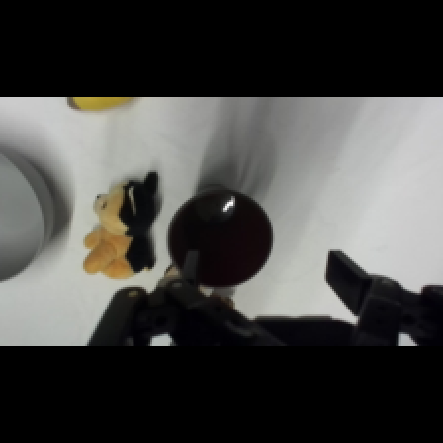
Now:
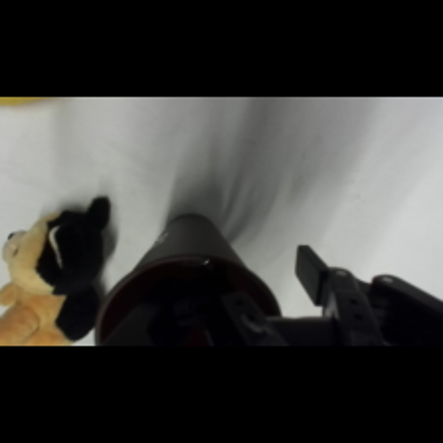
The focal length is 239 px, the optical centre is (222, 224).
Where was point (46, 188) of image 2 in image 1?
[114, 166]
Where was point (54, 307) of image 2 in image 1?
[125, 245]
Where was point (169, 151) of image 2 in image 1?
[199, 138]
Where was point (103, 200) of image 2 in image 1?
[154, 174]
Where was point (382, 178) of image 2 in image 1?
[358, 156]
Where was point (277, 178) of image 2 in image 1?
[278, 157]
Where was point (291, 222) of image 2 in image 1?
[289, 190]
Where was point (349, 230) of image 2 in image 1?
[333, 196]
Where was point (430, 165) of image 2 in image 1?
[395, 144]
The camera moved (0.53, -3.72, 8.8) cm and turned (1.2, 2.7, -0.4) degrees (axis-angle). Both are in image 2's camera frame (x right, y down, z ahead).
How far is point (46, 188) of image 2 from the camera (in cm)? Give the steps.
Match in image 1: (114, 166)
Lens distortion: small
Without the rotation = (114, 166) rotated by (-1.2, -2.7, 0.4) degrees = (101, 169)
Shift in x = 101 - 46 = 55 px
Pixels from centre = 101 - 222 = -121 px
Depth = (focal length * move right - pixels from centre * move ahead) / shift = (239 * 0.53 - (-121) * 8.8) / 55 = (126.67 - (-1064.8)) / 55 = 1191.47 / 55 = 21.7 cm
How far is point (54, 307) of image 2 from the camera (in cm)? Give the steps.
Match in image 1: (125, 245)
Lens distortion: small
Without the rotation = (125, 245) rotated by (-1.2, -2.7, 0.4) degrees = (111, 250)
Shift in x = 111 - 54 = 57 px
Pixels from centre = 111 - 222 = -111 px
Depth = (focal length * move right - pixels from centre * move ahead) / shift = (239 * 0.53 - (-111) * 8.8) / 57 = (126.67 - (-976.8)) / 57 = 1103.47 / 57 = 19.4 cm
